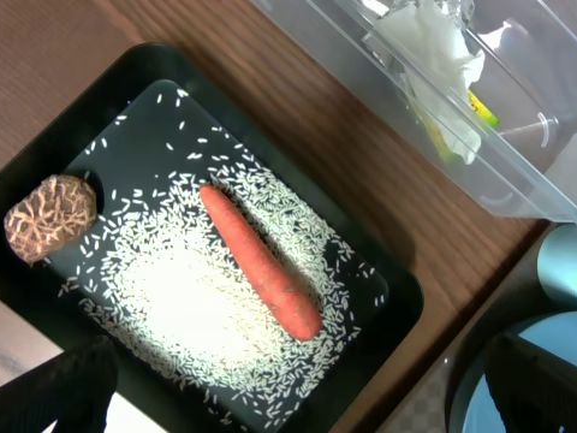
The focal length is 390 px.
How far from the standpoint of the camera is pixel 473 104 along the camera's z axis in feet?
1.027

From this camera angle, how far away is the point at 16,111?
280 millimetres

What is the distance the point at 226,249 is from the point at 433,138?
0.175 meters

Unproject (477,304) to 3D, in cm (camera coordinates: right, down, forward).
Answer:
(16.6, 7.7, 33.5)

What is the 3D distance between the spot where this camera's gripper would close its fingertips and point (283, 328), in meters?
0.214

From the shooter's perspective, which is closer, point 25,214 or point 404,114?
point 25,214

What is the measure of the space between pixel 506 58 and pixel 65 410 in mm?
389

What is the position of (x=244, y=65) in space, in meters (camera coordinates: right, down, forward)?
(-0.034, -0.118, 0.306)

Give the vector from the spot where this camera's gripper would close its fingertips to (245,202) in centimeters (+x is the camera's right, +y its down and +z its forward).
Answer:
(-3.5, -4.4, 20.4)

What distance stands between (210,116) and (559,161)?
0.970ft

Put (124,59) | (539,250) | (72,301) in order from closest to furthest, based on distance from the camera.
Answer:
(124,59)
(72,301)
(539,250)

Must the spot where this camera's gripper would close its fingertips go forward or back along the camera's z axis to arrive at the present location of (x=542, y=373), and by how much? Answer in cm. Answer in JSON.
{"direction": "back", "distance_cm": 2.2}

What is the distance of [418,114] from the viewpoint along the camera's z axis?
0.890 ft

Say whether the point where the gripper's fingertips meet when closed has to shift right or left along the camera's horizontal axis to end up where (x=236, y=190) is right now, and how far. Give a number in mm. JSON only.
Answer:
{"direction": "left", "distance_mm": 42}

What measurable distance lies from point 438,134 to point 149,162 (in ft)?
0.690

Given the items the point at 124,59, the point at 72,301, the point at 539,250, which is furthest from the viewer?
the point at 539,250

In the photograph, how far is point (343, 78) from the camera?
307mm

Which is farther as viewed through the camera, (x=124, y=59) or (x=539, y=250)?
(x=539, y=250)

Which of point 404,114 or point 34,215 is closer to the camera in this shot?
point 34,215

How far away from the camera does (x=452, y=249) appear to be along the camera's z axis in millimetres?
332

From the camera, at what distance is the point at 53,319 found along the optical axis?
0.262m

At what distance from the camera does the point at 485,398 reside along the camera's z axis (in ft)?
1.078

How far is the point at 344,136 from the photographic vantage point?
1.044 feet

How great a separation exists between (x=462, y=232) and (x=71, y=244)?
310 mm

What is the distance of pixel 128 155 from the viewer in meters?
0.287

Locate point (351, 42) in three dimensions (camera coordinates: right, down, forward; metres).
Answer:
(0.041, -0.112, 0.250)

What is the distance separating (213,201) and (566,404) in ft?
0.797
